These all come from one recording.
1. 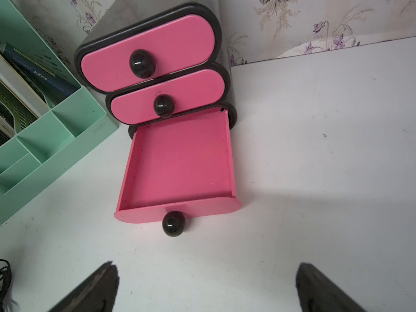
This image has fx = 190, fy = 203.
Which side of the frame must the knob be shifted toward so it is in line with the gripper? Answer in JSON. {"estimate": "right"}
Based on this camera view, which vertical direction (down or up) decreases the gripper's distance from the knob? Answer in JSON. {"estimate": "up"}
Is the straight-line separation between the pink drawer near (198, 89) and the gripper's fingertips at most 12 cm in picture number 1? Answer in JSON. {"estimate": false}
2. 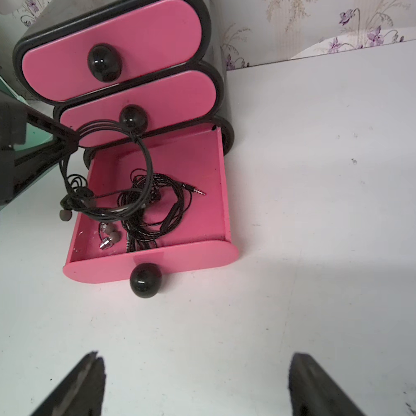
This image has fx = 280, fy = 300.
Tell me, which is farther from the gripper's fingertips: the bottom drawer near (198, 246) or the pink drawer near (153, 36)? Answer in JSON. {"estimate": "pink drawer"}
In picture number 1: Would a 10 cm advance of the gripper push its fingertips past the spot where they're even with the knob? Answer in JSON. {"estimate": false}
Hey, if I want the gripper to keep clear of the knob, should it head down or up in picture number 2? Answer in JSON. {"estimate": "down"}
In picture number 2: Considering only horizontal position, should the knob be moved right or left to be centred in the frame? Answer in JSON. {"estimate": "right"}
